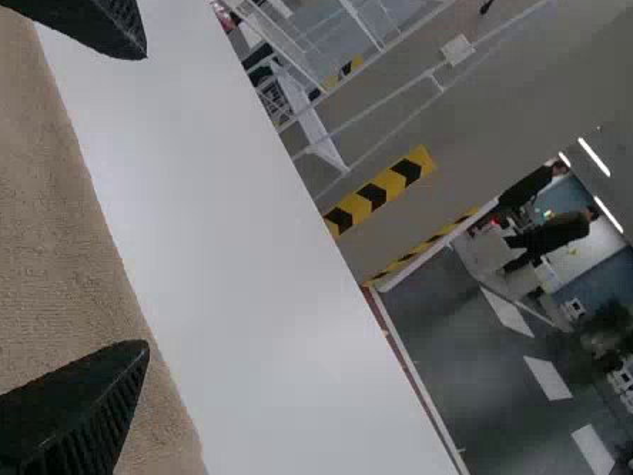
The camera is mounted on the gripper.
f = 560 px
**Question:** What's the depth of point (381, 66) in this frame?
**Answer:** About 2.61 m

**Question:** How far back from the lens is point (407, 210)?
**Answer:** About 2.68 m

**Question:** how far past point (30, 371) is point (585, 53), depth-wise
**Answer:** About 1.91 m

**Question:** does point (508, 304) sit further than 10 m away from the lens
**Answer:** No

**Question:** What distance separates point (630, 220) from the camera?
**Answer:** About 7.75 m

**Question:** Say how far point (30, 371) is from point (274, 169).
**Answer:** About 0.44 m

